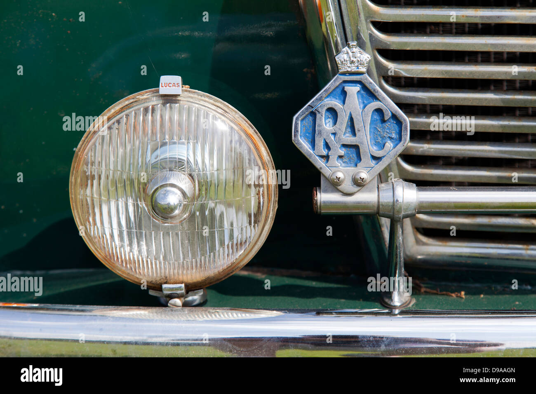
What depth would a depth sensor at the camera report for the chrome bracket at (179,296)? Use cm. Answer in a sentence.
The depth is 62.2 centimetres.
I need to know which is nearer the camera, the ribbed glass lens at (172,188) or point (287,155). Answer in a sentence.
The ribbed glass lens at (172,188) is in front.
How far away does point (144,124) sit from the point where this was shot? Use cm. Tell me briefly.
Depth: 59.1 centimetres.
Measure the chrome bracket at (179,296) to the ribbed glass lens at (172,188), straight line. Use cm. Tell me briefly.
~10.5 centimetres
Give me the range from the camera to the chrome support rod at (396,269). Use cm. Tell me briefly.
64.2 centimetres from the camera.
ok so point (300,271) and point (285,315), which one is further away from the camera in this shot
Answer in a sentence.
Point (300,271) is further.
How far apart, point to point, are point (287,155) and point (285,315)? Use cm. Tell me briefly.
Looks like 17.8 centimetres.
